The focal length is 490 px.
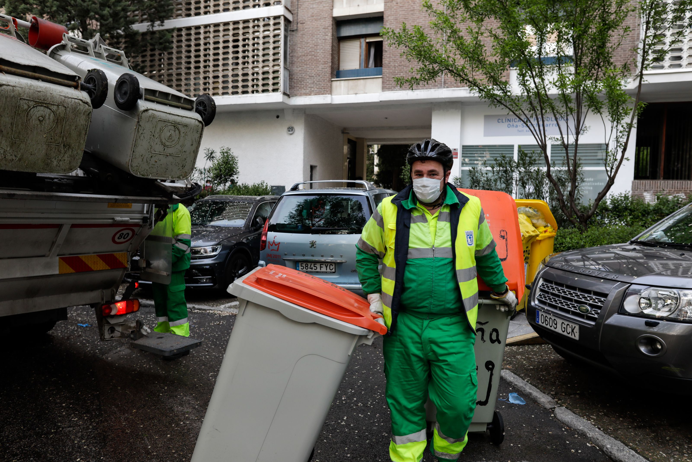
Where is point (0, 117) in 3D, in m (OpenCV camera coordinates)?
(-1.73, -0.57, 2.45)

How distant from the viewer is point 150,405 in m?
3.75

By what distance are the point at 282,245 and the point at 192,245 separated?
1.93m

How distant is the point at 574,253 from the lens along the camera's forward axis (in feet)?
14.3

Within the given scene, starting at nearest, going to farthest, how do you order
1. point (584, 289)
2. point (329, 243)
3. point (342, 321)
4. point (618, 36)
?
point (342, 321)
point (584, 289)
point (329, 243)
point (618, 36)

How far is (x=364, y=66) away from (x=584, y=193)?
8292mm

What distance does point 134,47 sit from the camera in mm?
17172

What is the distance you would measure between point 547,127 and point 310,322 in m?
13.7

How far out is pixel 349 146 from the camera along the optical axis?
72.1 ft

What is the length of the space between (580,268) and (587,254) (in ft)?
1.47

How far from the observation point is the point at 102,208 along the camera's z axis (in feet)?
11.4

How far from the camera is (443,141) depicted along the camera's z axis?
15.6 metres

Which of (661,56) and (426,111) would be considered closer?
(661,56)

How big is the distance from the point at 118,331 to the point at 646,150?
1555 cm

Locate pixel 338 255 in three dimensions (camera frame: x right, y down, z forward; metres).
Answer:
(-0.08, 0.28, 5.58)

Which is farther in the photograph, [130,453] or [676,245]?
[676,245]

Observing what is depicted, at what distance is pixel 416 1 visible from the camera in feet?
49.9

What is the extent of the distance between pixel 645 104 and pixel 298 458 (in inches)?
289

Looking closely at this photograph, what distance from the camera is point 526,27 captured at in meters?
7.49

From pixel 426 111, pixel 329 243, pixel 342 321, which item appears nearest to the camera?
pixel 342 321

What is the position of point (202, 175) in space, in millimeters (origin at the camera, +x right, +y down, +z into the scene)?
(-5200, -1988, 17734)

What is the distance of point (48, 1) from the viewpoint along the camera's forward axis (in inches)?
581

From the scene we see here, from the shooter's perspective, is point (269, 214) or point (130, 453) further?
point (269, 214)
